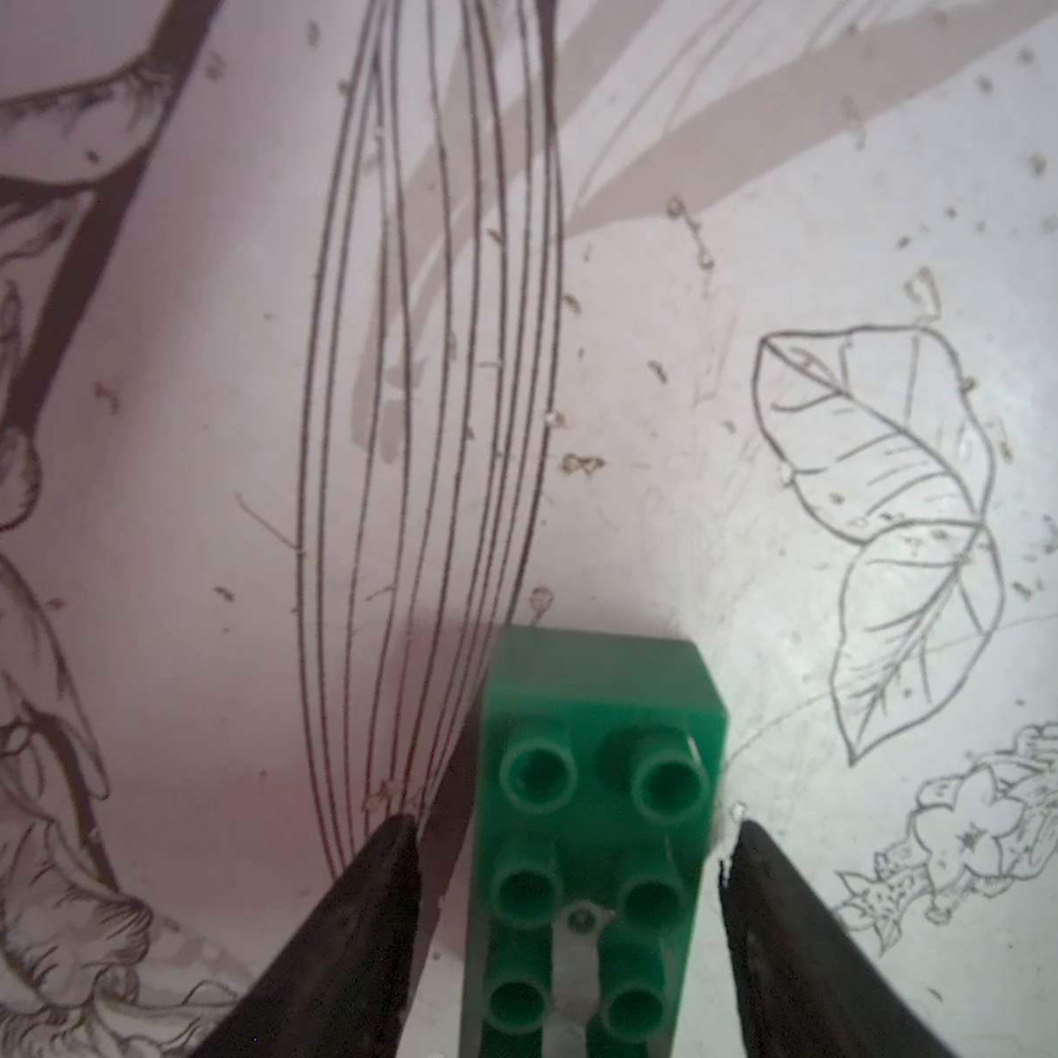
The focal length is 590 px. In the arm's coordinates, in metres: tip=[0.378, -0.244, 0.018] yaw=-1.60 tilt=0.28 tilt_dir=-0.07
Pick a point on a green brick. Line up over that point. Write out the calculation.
Green brick: at (590, 823)
Where the gripper would land: (577, 853)
Offset right in the image ≈ 0.002 m
Offset up in the image ≈ 0.017 m
Image right, in the arm's axes = (cos(yaw), sin(yaw)) = (cos(-1.60), sin(-1.60)) = (-0.029, -1.000)
Image up, in the arm's axes = (-sin(yaw), cos(yaw)) = (1.000, -0.029)
Move = offset right × image right + offset up × image up = 0.002 × (-0.029, -1.000) + 0.017 × (1.000, -0.029) = (0.017, -0.002) m
Target = tip + move = (0.378, -0.244) + (0.017, -0.002) = (0.395, -0.246) m
Length of the move = √(0.017² + (-0.002)²) = 0.017 m
Lined up before the move (within 0.02 m)? 0.017 < 0.02, so yes
